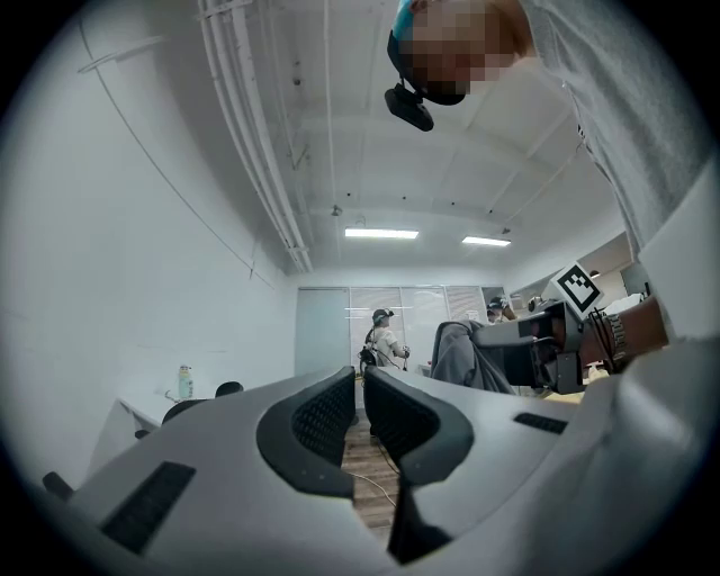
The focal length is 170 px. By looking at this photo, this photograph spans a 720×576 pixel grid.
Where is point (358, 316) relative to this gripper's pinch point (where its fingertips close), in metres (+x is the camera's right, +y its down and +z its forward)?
(-0.030, 0.588, 3.299)

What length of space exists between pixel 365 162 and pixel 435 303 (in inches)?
124.33

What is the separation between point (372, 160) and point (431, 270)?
2728 mm

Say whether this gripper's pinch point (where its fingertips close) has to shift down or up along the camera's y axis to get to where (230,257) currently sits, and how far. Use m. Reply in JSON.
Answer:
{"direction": "up", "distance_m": 0.371}

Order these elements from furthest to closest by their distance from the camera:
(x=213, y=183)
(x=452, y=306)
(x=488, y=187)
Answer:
1. (x=452, y=306)
2. (x=488, y=187)
3. (x=213, y=183)

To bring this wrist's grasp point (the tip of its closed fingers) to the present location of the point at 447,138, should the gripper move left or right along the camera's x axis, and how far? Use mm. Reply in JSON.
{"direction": "right", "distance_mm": 1316}

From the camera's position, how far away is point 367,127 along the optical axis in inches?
73.03

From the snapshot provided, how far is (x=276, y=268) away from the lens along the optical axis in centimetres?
303.5

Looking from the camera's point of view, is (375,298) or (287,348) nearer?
(287,348)

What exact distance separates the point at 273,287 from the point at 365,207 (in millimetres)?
2235

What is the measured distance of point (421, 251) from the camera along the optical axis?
13.266 ft

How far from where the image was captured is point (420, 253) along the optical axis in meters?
4.022

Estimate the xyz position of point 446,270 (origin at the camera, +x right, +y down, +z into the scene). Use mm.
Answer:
(2151, -364, 3946)

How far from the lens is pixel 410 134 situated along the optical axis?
192.8 cm

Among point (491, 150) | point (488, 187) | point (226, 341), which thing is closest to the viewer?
point (226, 341)

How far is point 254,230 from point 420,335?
357.5 cm

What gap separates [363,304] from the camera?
3.509 meters

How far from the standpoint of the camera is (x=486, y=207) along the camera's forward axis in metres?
3.130

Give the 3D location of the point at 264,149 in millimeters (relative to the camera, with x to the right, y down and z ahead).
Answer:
(-843, -1219, 1160)

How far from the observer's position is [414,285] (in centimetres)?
374.4

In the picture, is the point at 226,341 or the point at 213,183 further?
the point at 226,341

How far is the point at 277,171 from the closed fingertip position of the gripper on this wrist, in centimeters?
197.7

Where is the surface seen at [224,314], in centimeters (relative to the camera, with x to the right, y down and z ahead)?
(-142.8, 31.1, 151.3)

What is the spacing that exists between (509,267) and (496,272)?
0.540 m

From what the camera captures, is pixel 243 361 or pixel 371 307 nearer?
pixel 243 361

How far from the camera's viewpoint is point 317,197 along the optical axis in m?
2.999

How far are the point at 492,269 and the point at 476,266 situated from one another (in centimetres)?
58.8
